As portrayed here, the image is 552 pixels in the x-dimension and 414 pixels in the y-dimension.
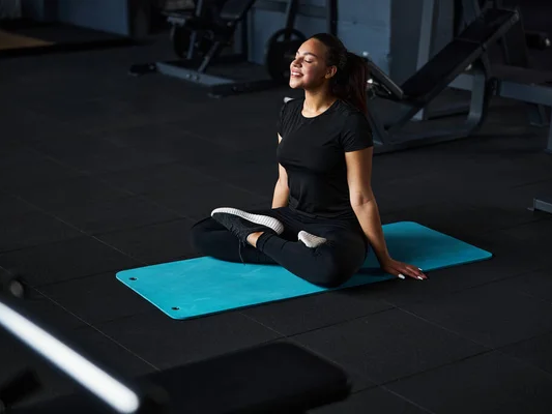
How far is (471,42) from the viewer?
4820mm

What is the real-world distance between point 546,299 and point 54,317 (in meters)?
1.48

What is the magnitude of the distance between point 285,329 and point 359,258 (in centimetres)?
40

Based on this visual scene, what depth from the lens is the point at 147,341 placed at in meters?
2.67

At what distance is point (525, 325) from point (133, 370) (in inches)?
44.2

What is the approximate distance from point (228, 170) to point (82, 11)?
4.79m

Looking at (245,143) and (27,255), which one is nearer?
(27,255)

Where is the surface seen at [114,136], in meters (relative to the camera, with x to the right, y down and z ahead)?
(-0.83, -0.37, 5.01)

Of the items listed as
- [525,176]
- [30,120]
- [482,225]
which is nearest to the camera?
[482,225]

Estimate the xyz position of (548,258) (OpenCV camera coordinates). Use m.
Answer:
(0.93, 0.17, 3.31)

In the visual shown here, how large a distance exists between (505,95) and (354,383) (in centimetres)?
290

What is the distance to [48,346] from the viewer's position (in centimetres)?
106

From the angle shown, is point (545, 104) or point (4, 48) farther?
point (4, 48)

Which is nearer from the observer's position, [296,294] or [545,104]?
[296,294]

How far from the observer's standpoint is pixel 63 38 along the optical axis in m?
7.84

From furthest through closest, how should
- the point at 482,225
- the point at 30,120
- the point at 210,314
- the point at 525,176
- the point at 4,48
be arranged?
the point at 4,48 → the point at 30,120 → the point at 525,176 → the point at 482,225 → the point at 210,314

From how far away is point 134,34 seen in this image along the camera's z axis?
830 cm

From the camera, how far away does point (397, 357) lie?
2570 millimetres

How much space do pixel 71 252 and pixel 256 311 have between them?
0.82m

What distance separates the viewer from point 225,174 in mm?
4297

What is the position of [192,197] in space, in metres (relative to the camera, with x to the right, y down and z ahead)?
(-0.34, -0.04, 3.97)

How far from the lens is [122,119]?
5.36 meters

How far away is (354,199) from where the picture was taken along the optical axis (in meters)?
3.01
